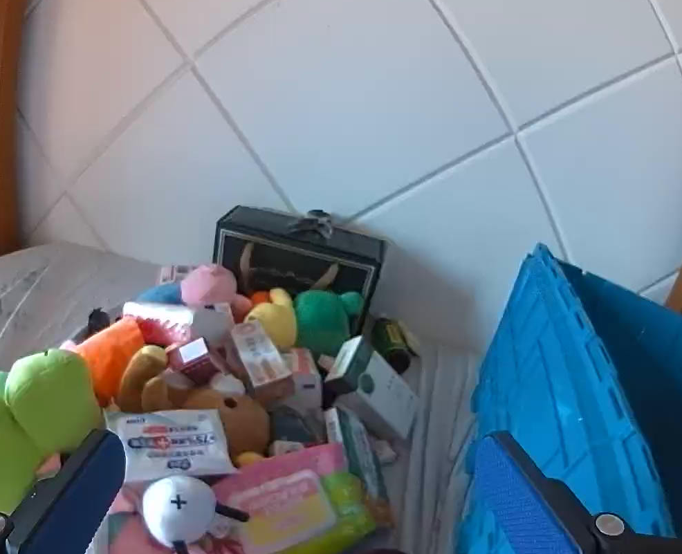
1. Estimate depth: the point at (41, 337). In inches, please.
22
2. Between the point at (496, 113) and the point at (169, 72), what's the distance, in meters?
0.59
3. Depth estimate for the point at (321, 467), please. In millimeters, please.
382
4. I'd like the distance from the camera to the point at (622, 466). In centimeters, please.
18
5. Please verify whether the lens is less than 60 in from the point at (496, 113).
yep
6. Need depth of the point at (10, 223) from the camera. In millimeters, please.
772
